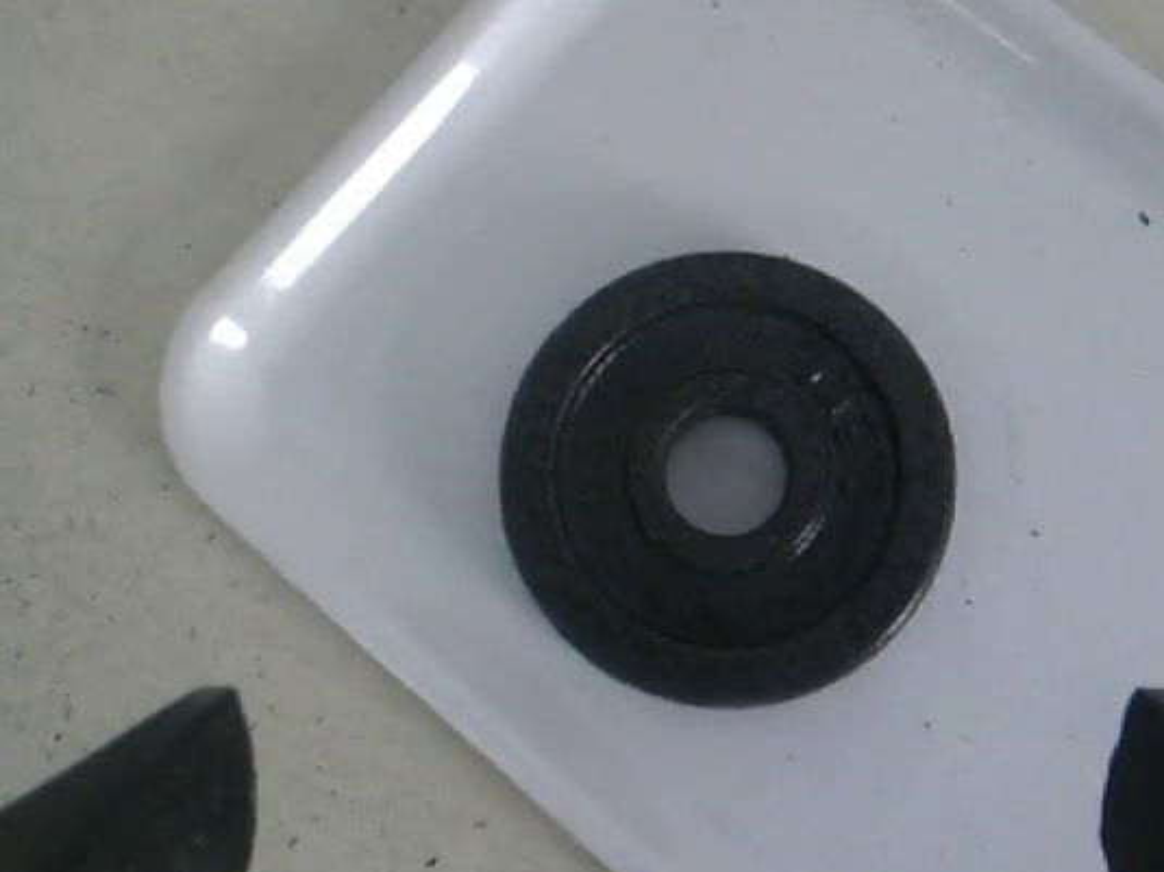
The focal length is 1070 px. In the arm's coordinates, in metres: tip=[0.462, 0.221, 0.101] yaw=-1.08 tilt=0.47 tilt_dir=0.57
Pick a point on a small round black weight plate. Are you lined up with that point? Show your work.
Small round black weight plate: at (703, 618)
Spot straight below the gripper: (699, 690)
Error right in the picture: about 0.001 m
Error up in the picture: about 0.014 m
Picture right, in the arm's axes = (cos(yaw), sin(yaw)) = (cos(-1.08), sin(-1.08)) = (0.471, -0.882)
Picture up, in the arm's axes = (-sin(yaw), cos(yaw)) = (0.882, 0.471)
Move = error right * picture right + error up * picture up = 0.001 * (0.471, -0.882) + 0.014 * (0.882, 0.471) = (0.013, 0.006) m
Target = tip + move = (0.462, 0.221) + (0.013, 0.006) = (0.475, 0.227) m
Length of the move = sqrt(0.013^2 + 0.006^2) = 0.014 m
Lined up (within 0.02 m)? 0.014 < 0.02, so yes
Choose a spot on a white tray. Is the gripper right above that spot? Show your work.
White tray: at (1147, 327)
Spot straight below the gripper: (699, 690)
Error right in the picture: about 0.097 m
Error up in the picture: about 0.079 m
Picture right, in the arm's axes = (cos(yaw), sin(yaw)) = (cos(-1.08), sin(-1.08)) = (0.471, -0.882)
Picture up, in the arm's axes = (-sin(yaw), cos(yaw)) = (0.882, 0.471)
Move = error right * picture right + error up * picture up = 0.097 * (0.471, -0.882) + 0.079 * (0.882, 0.471) = (0.115, -0.048) m
Target = tip + move = (0.462, 0.221) + (0.115, -0.048) = (0.577, 0.173) m
Length of the move = sqrt(0.115^2 + (-0.048)^2) = 0.125 m
Lined up (within 0.02 m)? 0.125 >= 0.02, so no
